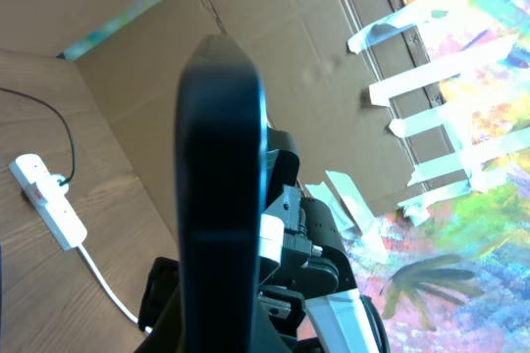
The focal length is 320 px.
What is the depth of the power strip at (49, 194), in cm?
63.7
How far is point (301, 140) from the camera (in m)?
0.906
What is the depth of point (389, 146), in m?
0.869
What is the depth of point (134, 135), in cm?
100.0
